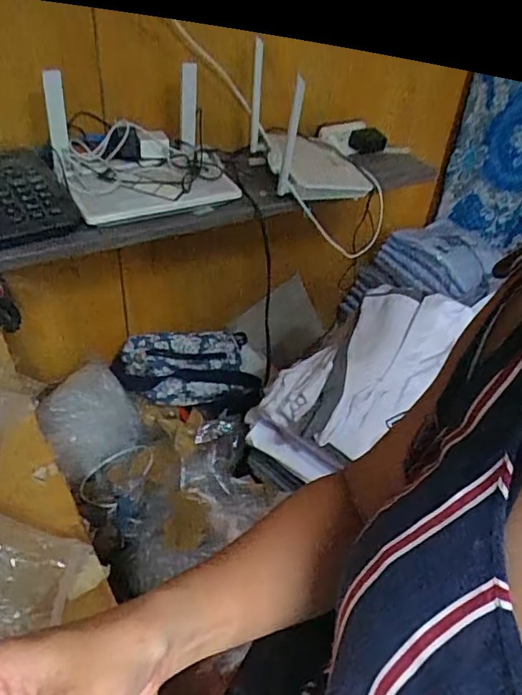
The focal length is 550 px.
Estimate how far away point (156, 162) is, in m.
0.700
